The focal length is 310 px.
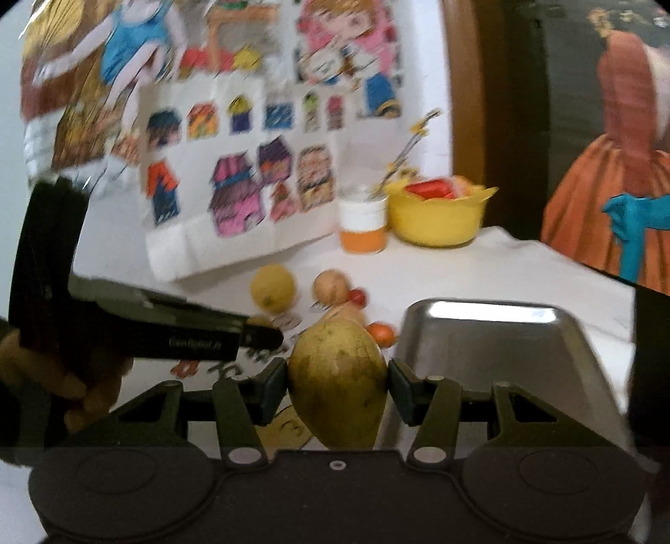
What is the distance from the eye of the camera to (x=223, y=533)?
33 mm

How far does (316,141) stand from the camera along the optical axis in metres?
0.472

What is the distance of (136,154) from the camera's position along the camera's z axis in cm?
31.0

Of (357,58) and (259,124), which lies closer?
(259,124)

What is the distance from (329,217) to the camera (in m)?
0.539

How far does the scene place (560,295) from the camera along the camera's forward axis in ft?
1.205

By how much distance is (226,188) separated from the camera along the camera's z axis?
15.64 inches

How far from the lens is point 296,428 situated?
22.1cm

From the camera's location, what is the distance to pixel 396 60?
0.530m

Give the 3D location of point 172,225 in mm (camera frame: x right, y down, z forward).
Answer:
(-211, -63, 371)

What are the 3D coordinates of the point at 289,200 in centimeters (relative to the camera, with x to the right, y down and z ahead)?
(-6.8, -10.8, 46.2)

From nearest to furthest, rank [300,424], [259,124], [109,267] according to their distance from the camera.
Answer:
1. [300,424]
2. [109,267]
3. [259,124]

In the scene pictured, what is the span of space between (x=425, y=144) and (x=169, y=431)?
0.727 metres

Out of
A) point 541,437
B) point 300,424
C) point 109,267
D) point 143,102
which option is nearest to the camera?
point 541,437

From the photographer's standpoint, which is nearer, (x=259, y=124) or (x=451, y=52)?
(x=259, y=124)

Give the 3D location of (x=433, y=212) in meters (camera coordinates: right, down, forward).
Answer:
(0.156, -0.095, 0.479)

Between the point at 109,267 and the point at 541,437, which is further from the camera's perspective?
the point at 109,267

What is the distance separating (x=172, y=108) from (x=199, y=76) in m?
0.057

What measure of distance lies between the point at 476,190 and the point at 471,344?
369 millimetres

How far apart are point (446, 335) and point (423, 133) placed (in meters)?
0.333

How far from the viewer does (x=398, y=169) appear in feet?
1.646

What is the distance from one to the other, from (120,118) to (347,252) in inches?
16.24

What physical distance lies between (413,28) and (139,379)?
2.600 feet
